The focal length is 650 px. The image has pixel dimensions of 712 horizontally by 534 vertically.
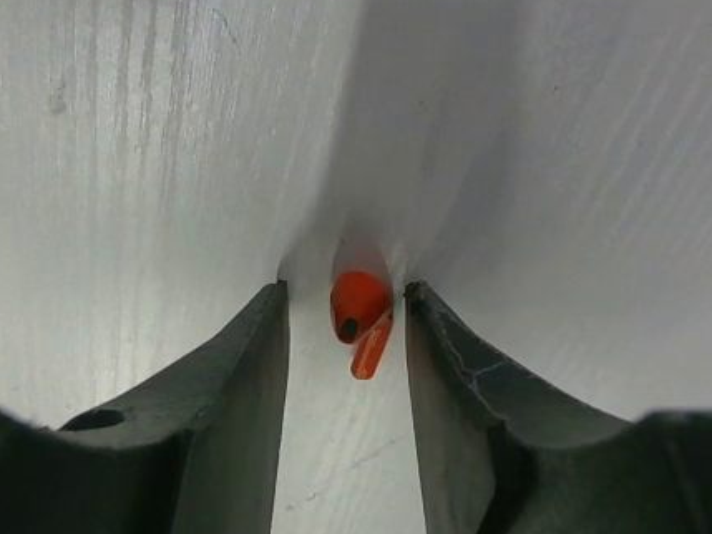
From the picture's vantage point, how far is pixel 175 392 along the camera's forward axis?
0.282ft

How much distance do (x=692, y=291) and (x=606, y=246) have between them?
0.97 inches

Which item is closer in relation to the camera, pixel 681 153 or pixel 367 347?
pixel 681 153

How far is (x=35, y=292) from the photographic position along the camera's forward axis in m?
0.16

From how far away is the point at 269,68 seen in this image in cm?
12.3

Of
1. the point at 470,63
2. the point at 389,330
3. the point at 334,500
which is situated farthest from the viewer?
the point at 334,500

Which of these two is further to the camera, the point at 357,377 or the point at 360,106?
the point at 357,377

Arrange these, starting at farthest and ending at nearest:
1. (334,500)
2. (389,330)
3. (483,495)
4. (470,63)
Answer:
(334,500) > (389,330) > (470,63) > (483,495)

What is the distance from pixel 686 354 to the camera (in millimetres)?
159

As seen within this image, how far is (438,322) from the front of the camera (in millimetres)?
115

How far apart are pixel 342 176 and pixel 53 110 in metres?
0.06

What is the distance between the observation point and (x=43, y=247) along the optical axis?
15.0 cm

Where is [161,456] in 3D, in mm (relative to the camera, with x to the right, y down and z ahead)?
(-15, 15, 51)

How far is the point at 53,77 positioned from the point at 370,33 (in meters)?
0.06

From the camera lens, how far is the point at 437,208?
13.9 cm

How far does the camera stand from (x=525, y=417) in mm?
76

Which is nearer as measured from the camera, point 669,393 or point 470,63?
point 470,63

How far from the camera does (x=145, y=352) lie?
0.17 metres

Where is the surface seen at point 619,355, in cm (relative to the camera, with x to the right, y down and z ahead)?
(6.5, 2.2, 16.0)

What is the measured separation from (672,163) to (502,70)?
0.04 meters

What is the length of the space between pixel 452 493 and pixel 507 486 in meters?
0.03

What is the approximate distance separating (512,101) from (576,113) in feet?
0.04

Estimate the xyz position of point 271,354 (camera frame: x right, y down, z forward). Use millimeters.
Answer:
(-15, 15, 114)
